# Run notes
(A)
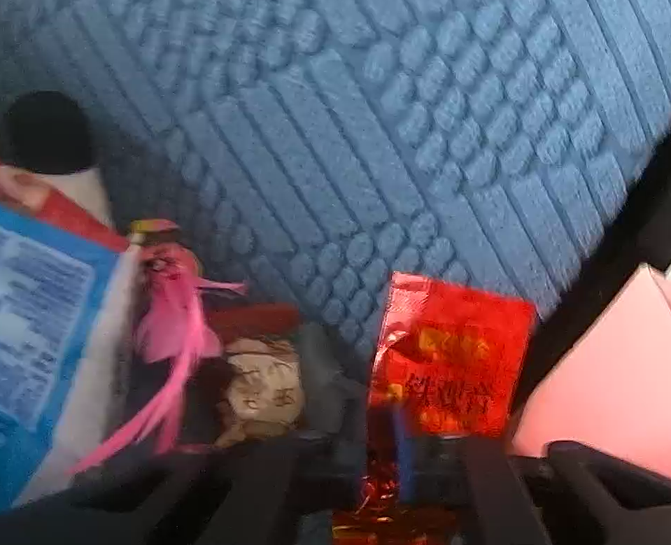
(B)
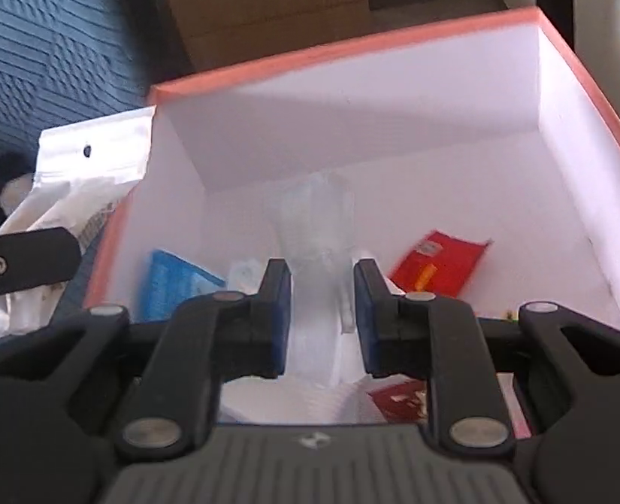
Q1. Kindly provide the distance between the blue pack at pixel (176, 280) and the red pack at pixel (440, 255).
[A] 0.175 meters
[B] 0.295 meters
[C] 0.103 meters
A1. [A] 0.175 meters

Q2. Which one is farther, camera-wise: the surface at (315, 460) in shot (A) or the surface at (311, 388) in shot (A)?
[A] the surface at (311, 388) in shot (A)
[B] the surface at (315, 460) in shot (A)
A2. [A] the surface at (311, 388) in shot (A)

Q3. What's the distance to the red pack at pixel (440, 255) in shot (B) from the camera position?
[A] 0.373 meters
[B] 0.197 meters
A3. [A] 0.373 meters

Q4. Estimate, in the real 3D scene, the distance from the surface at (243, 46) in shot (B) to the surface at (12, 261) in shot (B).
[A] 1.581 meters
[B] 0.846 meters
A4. [B] 0.846 meters

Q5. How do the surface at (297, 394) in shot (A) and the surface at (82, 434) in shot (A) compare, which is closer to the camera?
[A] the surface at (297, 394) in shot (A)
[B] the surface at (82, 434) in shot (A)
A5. [B] the surface at (82, 434) in shot (A)

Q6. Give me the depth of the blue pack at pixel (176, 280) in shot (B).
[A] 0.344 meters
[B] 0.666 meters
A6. [A] 0.344 meters

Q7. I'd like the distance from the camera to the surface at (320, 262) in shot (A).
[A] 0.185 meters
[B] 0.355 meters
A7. [A] 0.185 meters

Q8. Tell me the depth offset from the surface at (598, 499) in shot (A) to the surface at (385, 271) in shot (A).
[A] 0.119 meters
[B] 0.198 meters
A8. [A] 0.119 meters

